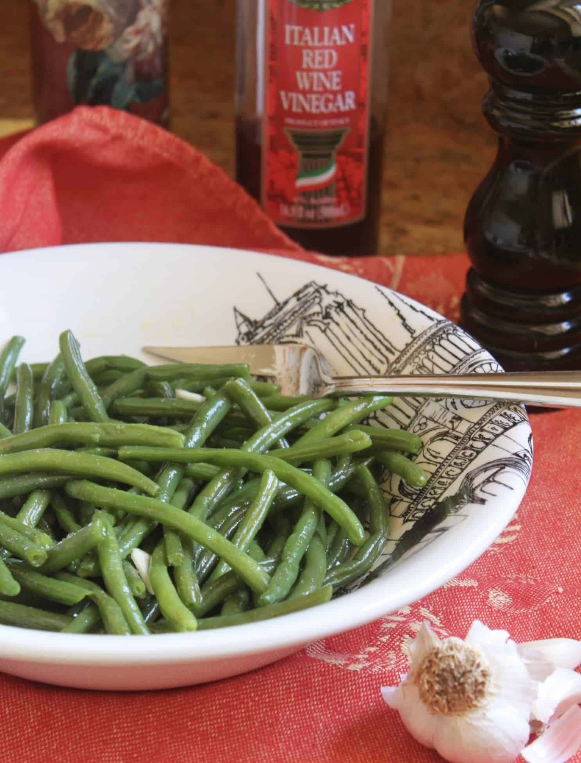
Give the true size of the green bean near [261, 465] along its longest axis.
~96 millimetres.
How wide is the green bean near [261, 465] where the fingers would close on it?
~7 millimetres.
